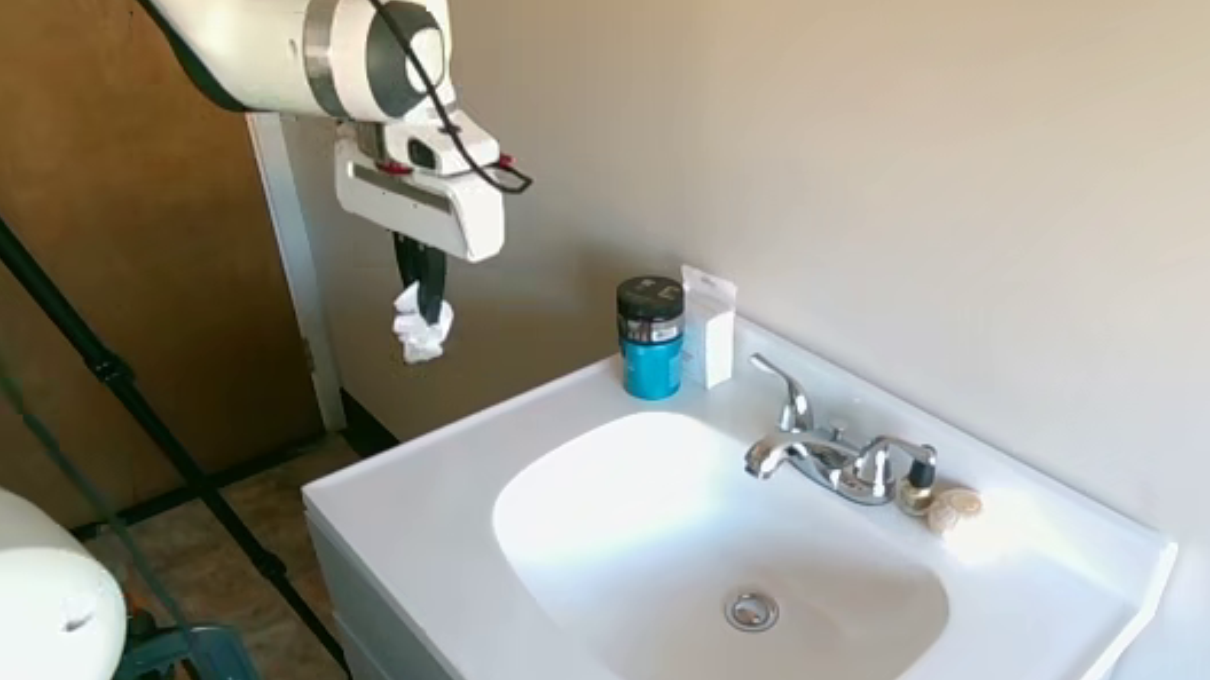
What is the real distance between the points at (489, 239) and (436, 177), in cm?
6.8
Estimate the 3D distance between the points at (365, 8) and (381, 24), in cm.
1.6
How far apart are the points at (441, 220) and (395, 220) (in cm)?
6.8
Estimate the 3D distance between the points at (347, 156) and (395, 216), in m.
0.074
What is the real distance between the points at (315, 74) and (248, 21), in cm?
5.6
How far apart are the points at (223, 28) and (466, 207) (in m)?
0.209
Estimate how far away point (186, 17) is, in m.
0.602
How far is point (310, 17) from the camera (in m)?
0.631
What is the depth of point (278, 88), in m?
0.651
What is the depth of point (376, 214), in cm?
84.1
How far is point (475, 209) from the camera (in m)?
0.765
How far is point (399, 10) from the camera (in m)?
0.650
